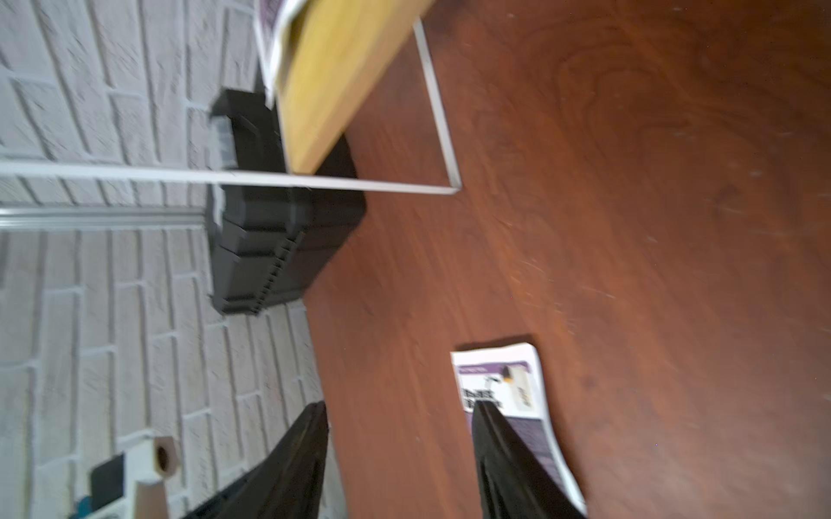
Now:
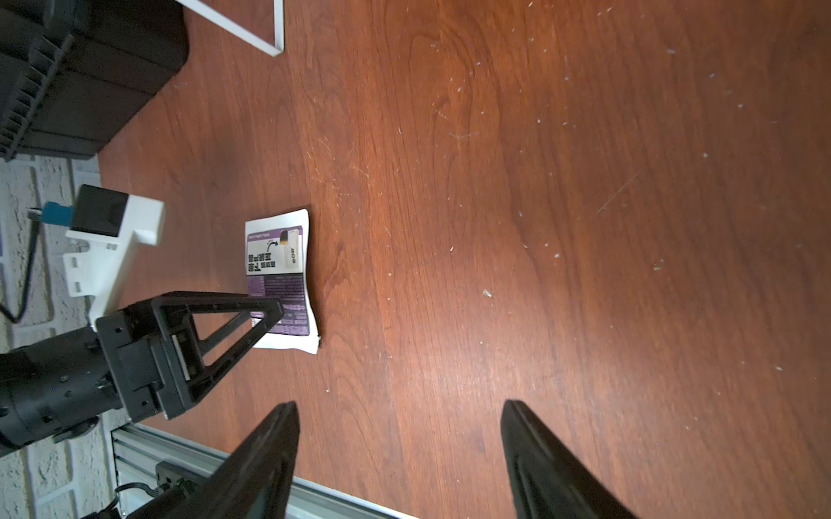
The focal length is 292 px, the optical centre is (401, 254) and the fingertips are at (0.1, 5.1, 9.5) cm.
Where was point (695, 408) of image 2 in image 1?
out of view
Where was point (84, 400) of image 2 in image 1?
out of view
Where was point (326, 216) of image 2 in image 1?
[557, 346]
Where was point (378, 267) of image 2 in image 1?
[666, 412]
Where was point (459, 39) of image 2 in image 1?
[731, 115]
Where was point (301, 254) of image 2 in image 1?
[535, 396]
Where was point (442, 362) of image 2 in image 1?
out of view
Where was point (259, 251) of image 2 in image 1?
[476, 386]
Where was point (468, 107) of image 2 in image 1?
[785, 193]
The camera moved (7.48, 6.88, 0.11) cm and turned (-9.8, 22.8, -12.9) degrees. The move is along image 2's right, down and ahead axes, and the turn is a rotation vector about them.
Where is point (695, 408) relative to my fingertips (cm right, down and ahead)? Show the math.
Match in image 1: out of view, so can't triangulate
Estimated depth ≈ 14.5 cm
Right of the camera ≈ 14.7 cm
Down from the camera ≈ 7.1 cm
From the fingertips = (right, down, depth) - fingertips = (14.7, 7.1, 14.5) - (0.1, 5.1, 9.5) = (14.6, 2.0, 5.0) cm
If I closed now, would that point be between the fingertips? no
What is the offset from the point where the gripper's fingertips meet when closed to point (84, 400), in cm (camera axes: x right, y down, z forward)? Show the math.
Match in image 1: out of view, so can't triangulate
Estimated depth ≈ 18.0 cm
Right of the camera ≈ -19.6 cm
Down from the camera ≈ 8.4 cm
From the fingertips = (right, down, depth) - fingertips = (-19.6, 8.4, 18.0) - (0.1, 5.1, 9.5) = (-19.7, 3.3, 8.5) cm
If I closed now, would that point be between the fingertips? no
